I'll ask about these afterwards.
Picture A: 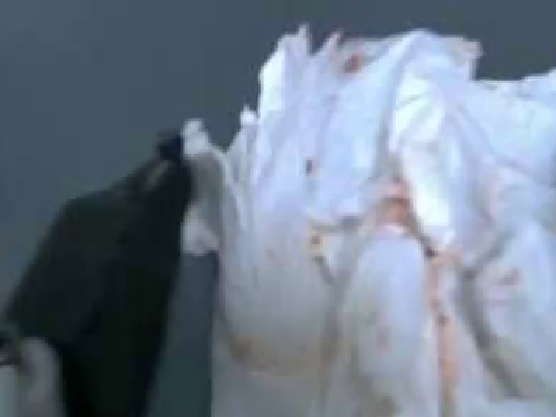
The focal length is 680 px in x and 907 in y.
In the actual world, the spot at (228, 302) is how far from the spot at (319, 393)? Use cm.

2.0cm

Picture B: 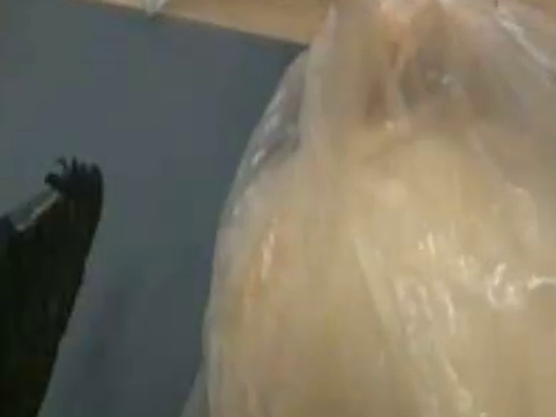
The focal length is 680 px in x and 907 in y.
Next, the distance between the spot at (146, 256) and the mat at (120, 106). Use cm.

4.6cm

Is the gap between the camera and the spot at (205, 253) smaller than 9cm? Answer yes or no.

no

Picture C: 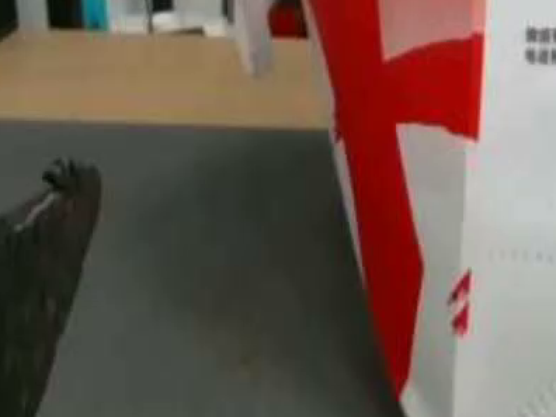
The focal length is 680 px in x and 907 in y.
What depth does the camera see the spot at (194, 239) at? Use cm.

50.2cm

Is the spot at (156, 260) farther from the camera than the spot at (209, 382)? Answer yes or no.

yes

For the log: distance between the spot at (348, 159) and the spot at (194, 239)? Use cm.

19.7cm

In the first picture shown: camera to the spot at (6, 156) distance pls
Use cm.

14.8cm

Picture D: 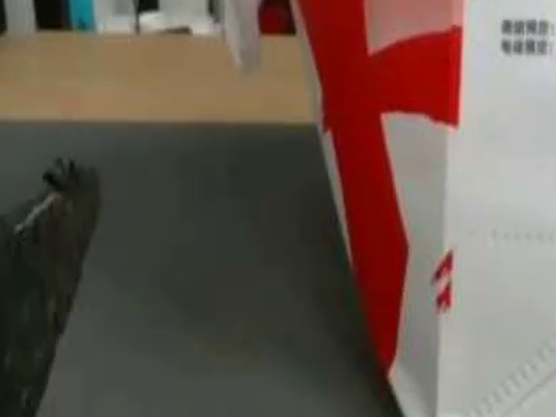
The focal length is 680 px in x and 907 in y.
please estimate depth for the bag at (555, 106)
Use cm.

27.4cm

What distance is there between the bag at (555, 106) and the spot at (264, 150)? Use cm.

36.2cm

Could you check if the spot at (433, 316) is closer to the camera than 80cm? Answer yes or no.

yes

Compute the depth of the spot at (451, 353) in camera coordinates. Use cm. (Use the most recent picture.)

31.4cm

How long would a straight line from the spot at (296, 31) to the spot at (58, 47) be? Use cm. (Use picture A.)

5.5cm

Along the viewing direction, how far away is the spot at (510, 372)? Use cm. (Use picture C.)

29.4cm

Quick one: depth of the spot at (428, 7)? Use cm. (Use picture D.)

27.5cm

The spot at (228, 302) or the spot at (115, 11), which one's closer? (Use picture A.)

the spot at (228, 302)

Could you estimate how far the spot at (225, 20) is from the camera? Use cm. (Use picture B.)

21.6cm

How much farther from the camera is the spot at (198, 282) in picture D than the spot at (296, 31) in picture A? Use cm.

32.6cm

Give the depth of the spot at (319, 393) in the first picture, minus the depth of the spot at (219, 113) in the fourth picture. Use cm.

-57.0cm

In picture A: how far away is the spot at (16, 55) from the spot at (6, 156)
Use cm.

2.1cm

